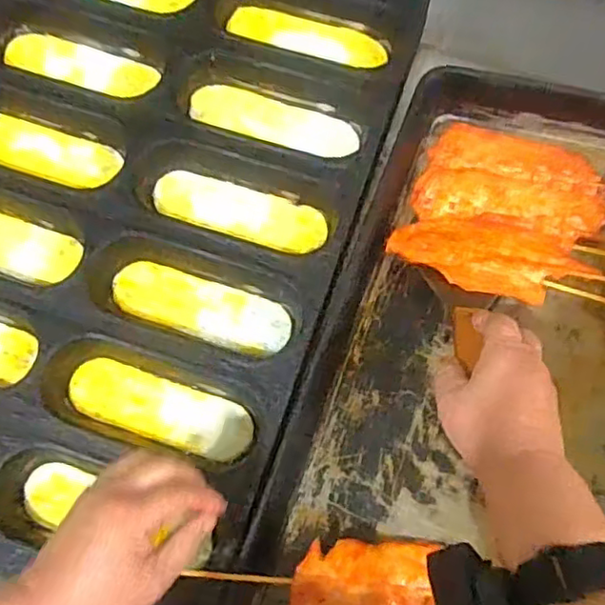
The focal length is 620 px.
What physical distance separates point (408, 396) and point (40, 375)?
30.5cm

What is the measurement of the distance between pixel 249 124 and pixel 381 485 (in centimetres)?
35.4

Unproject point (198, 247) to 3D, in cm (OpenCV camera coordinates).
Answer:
(-8.9, -4.4, 54.0)

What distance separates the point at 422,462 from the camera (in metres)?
0.50

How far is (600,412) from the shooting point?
1.603 ft

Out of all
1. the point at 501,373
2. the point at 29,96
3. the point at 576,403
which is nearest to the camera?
the point at 501,373

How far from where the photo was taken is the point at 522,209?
551 millimetres

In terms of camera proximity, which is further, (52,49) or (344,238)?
(52,49)

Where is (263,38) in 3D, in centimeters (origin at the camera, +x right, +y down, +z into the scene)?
(-3.8, -25.2, 63.7)

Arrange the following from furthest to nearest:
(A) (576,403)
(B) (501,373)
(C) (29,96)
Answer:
(C) (29,96) → (A) (576,403) → (B) (501,373)

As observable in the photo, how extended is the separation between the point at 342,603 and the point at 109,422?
23.7cm

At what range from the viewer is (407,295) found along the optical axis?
551 millimetres

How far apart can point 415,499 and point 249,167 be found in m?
0.32

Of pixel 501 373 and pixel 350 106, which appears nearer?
pixel 501 373

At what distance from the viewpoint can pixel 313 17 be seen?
64.0 centimetres

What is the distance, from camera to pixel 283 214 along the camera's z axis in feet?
1.89

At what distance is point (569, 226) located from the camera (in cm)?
54.2

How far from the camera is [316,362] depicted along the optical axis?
50.0 cm

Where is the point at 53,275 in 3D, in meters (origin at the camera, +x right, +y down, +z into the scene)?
(-0.216, -0.020, 0.541)

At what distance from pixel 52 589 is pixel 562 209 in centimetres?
48.7

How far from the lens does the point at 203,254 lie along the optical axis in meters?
0.54

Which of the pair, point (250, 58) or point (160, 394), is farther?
point (250, 58)

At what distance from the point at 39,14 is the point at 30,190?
0.23 m
